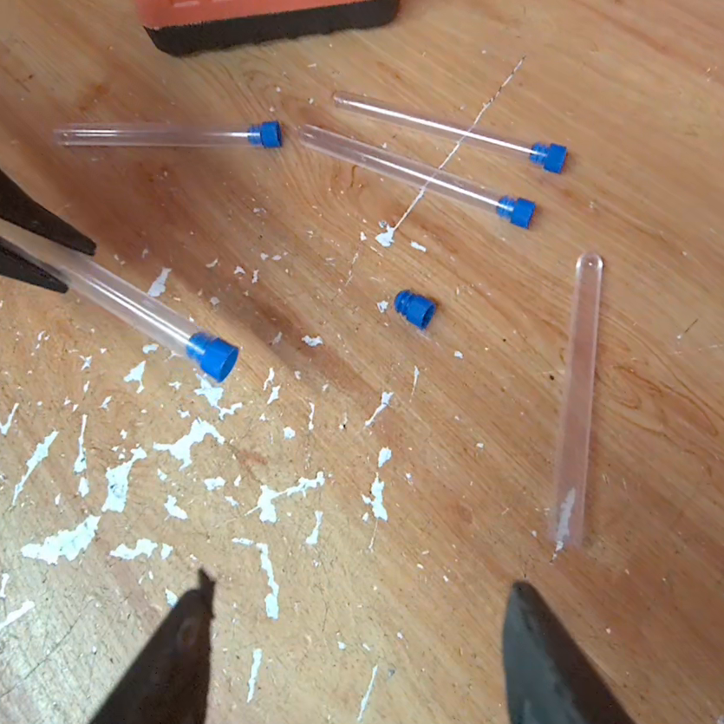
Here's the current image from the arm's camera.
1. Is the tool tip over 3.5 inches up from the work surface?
yes
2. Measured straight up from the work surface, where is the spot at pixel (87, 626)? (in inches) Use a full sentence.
Measured up from the work surface, the spot at pixel (87, 626) is at 0.0 inches.
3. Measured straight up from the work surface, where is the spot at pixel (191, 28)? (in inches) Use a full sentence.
Relative to the work surface, the height of the spot at pixel (191, 28) is 1.1 inches.
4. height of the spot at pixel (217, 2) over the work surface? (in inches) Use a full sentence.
Measured up from the work surface, the spot at pixel (217, 2) is at 1.7 inches.
